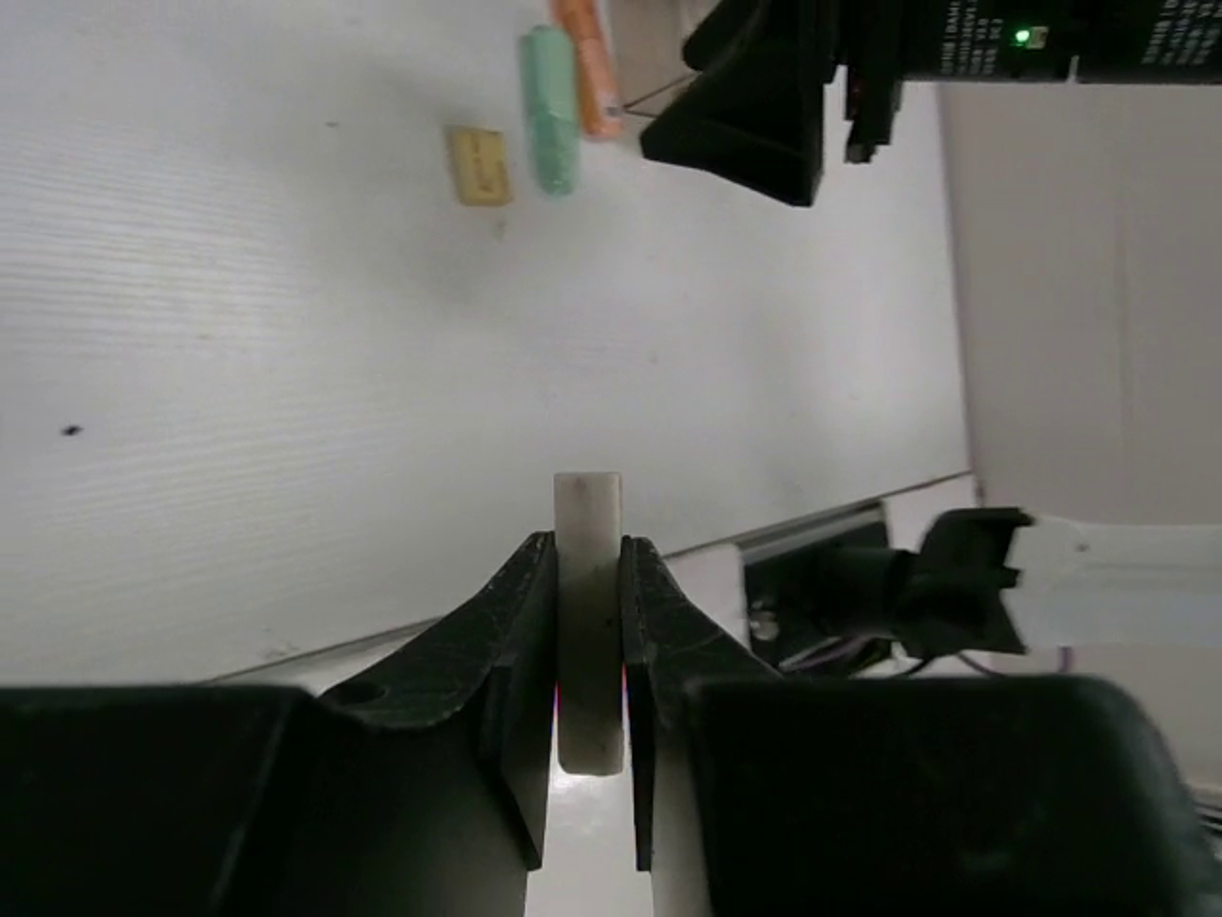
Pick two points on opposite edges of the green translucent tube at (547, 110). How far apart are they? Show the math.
Real size ~ 2.7 cm
Opposite edges: (525, 113), (576, 108)
Size in pixels = sqrt((576 - 525)**2 + (113 - 108)**2) = 51 px
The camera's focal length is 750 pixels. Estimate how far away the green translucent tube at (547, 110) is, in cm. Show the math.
Depth = focal length * real size / size in pixels = 750 * 2.7 / 51 = 39.7 cm
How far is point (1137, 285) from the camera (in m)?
0.66
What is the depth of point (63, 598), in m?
0.24
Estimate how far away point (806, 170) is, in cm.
27.6
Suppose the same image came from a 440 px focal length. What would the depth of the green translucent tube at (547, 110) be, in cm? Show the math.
Depth = focal length * real size / size in pixels = 440 * 2.7 / 51 = 23.3 cm
